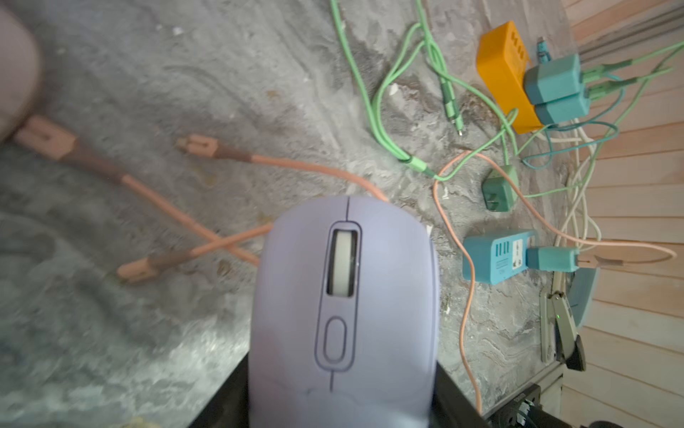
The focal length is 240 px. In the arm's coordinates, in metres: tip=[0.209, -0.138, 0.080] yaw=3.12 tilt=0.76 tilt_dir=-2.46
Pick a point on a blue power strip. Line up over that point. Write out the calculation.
Blue power strip: at (497, 250)
Spot straight below the gripper: (272, 304)
Error right in the image: about 0.248 m
Error up in the image: about 0.015 m
Image right, in the arm's axes = (cos(yaw), sin(yaw)) = (cos(3.12), sin(3.12)) = (-1.000, 0.022)
Image up, in the arm's axes = (-sin(yaw), cos(yaw)) = (-0.022, -1.000)
Move = error right * image right + error up * image up = 0.248 * (-1.000, 0.022) + 0.015 * (-0.022, -1.000) = (-0.248, -0.010) m
New position = tip + move = (0.209, -0.138) + (-0.248, -0.010) = (-0.039, -0.148) m
Distance to move = sqrt((-0.248)^2 + (-0.010)^2) = 0.248 m
Lined up before moving (within 0.02 m)? 0.248 >= 0.02, so no
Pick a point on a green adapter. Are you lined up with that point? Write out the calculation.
Green adapter: at (499, 195)
Spot straight below the gripper: (272, 304)
Error right in the image: about 0.275 m
Error up in the image: about 0.075 m
Image right, in the arm's axes = (cos(yaw), sin(yaw)) = (cos(3.12), sin(3.12)) = (-1.000, 0.022)
Image up, in the arm's axes = (-sin(yaw), cos(yaw)) = (-0.022, -1.000)
Move = error right * image right + error up * image up = 0.275 * (-1.000, 0.022) + 0.075 * (-0.022, -1.000) = (-0.277, -0.069) m
New position = tip + move = (0.209, -0.138) + (-0.277, -0.069) = (-0.068, -0.207) m
Distance to move = sqrt((-0.277)^2 + (-0.069)^2) = 0.285 m
Lined up (within 0.02 m)? 0.285 >= 0.02, so no
